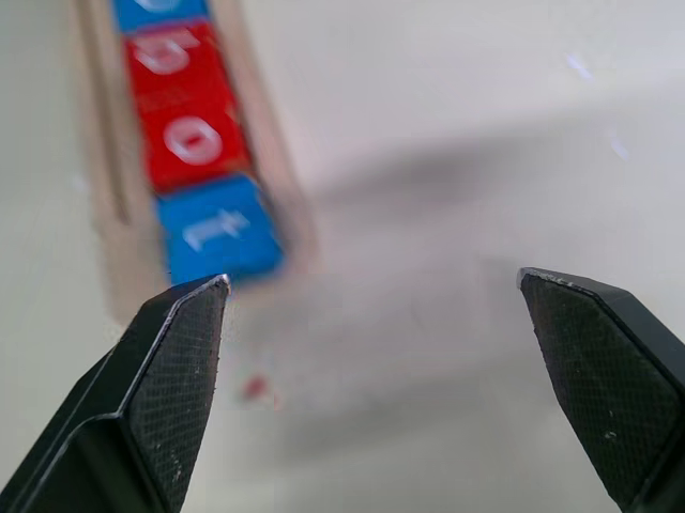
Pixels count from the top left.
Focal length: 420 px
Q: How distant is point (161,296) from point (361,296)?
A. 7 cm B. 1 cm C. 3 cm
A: A.
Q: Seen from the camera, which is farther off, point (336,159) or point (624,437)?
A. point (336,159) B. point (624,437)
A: A.
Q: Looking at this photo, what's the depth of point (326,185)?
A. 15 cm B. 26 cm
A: A.
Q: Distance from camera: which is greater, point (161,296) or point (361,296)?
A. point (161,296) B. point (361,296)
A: B.
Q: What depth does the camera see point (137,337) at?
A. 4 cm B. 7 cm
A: B.
